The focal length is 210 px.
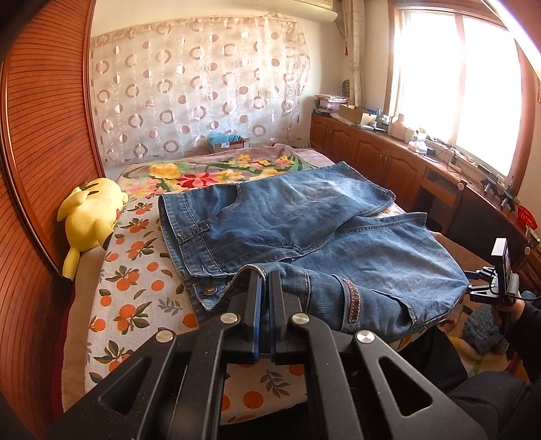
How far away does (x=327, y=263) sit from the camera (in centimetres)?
29.6

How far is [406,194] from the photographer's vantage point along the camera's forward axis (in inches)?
49.47

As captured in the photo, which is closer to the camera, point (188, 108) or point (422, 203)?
point (422, 203)

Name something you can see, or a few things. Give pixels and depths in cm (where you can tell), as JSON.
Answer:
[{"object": "wooden headboard", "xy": [41, 152]}, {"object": "yellow plush toy", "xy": [91, 217], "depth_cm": 50.0}]

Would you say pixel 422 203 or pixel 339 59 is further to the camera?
pixel 339 59

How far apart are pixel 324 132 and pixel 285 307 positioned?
88.08 inches

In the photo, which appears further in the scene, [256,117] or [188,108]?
[256,117]

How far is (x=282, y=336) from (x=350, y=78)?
2487 millimetres

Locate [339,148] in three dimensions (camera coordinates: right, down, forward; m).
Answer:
(0.721, -0.773, 1.837)

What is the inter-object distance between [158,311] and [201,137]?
1.97 metres

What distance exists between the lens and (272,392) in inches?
6.57

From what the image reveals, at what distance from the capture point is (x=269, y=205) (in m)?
0.39

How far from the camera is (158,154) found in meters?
1.78

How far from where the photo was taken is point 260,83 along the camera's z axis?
1.71m

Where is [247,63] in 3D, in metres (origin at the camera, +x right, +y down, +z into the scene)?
(-0.175, -1.573, 1.540)

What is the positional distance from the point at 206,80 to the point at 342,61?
5.139 ft

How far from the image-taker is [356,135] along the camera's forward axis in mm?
1593

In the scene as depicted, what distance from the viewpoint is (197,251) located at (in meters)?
0.30
